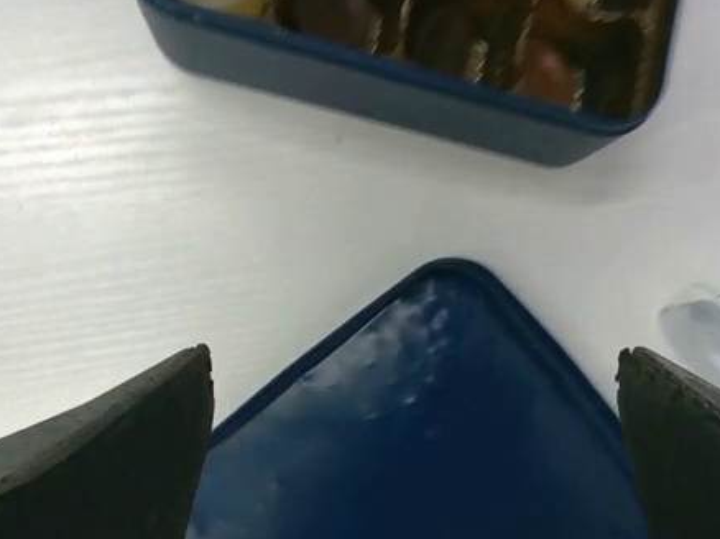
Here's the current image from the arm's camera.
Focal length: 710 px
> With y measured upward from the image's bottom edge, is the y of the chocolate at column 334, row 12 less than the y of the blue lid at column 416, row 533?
no
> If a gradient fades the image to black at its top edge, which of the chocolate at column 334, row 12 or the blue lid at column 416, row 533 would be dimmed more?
the chocolate
